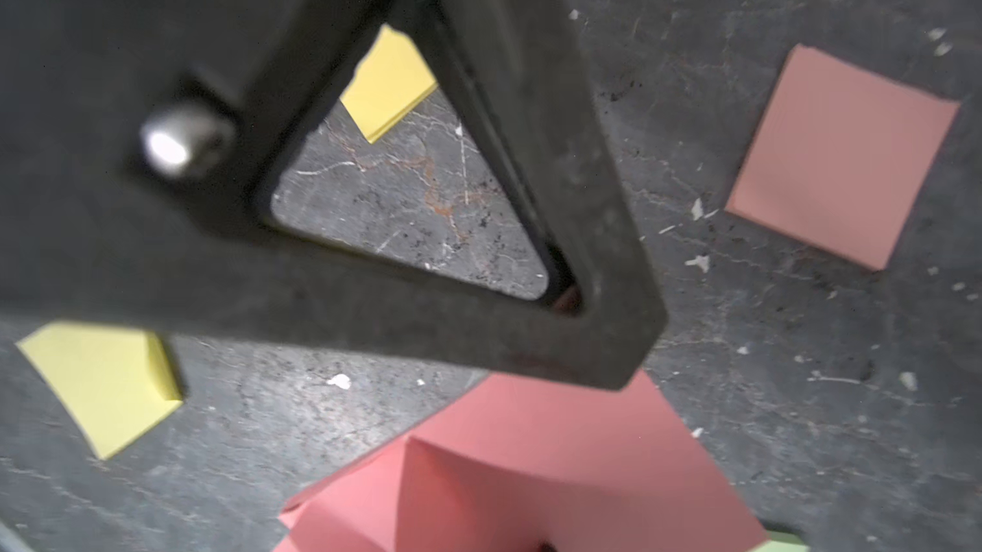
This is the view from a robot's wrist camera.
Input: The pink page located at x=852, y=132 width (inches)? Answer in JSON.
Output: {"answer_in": 3.1}
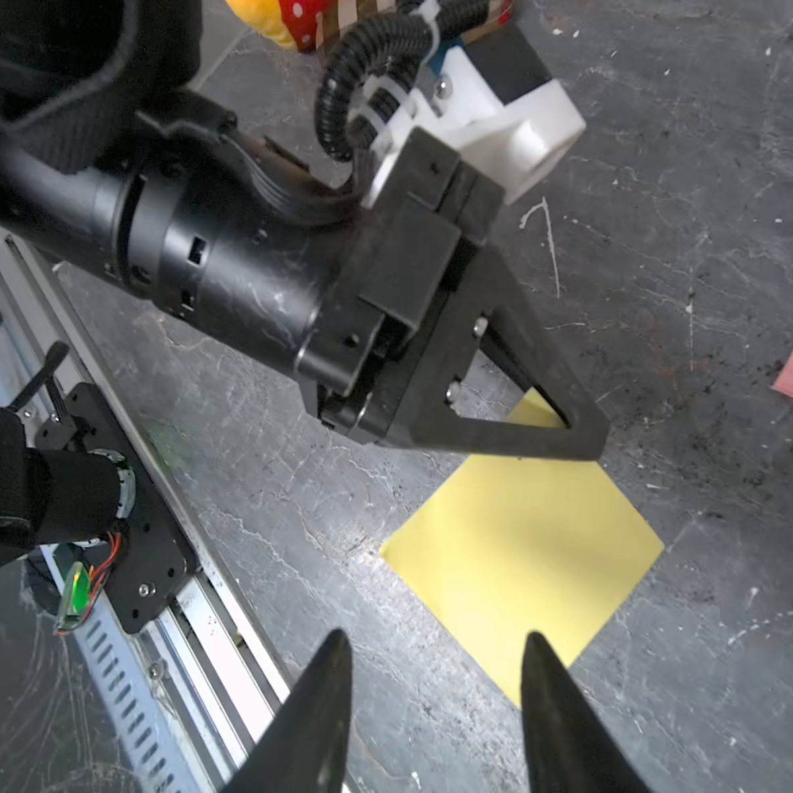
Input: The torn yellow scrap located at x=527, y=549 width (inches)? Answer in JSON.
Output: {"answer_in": 3.0}
